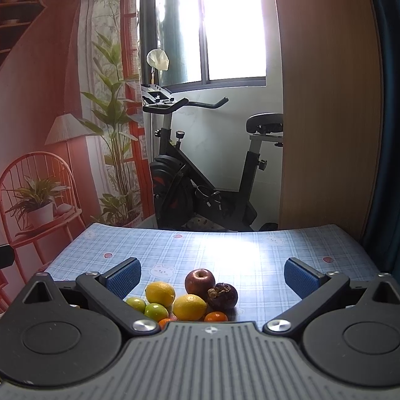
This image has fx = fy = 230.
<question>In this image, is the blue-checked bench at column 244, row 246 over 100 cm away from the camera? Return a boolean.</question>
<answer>false</answer>
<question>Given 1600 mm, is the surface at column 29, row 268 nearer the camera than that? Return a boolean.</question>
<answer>true</answer>
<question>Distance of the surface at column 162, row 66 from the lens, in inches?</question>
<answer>60.0 in</answer>
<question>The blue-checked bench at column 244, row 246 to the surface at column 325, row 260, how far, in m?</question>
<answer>0.227 m</answer>
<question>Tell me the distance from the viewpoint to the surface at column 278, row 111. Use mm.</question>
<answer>1199 mm</answer>
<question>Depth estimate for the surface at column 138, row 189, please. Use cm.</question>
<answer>133.9 cm</answer>
